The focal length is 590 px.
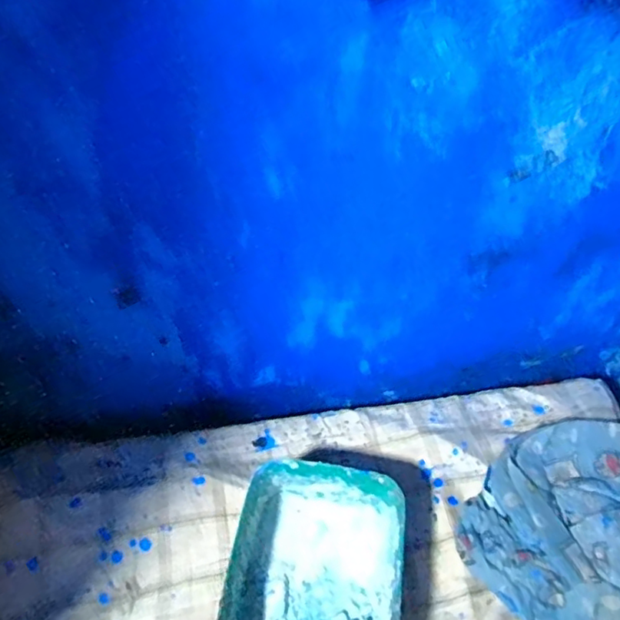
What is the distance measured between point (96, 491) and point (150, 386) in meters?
0.119

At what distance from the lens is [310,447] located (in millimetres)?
636

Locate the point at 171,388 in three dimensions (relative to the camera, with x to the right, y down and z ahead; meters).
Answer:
(-0.153, 0.087, 0.651)

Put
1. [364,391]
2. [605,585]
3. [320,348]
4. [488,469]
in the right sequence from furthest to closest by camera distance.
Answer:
1. [364,391]
2. [320,348]
3. [488,469]
4. [605,585]

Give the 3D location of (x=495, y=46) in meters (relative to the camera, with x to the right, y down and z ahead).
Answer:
(0.137, -0.194, 0.439)

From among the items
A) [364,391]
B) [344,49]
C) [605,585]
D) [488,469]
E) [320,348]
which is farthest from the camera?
[364,391]

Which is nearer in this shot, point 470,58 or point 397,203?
point 470,58

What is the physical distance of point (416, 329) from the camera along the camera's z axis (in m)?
0.691

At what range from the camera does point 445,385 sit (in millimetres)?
783

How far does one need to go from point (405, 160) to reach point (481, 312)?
0.262m

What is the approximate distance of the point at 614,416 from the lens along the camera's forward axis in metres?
0.656

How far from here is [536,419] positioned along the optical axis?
0.649 meters

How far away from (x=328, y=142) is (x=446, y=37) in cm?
11.4

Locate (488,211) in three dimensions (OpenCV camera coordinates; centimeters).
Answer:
(17.2, -9.4, 56.6)

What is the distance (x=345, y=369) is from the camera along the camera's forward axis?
2.384 ft

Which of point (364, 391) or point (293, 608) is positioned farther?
point (364, 391)

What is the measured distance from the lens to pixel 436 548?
568mm

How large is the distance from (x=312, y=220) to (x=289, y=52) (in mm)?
153

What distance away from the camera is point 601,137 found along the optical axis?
0.514 meters

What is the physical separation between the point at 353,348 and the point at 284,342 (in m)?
0.087

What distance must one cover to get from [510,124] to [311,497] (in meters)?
0.385

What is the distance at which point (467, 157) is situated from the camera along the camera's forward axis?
1.683ft

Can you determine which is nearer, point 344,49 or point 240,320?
point 344,49
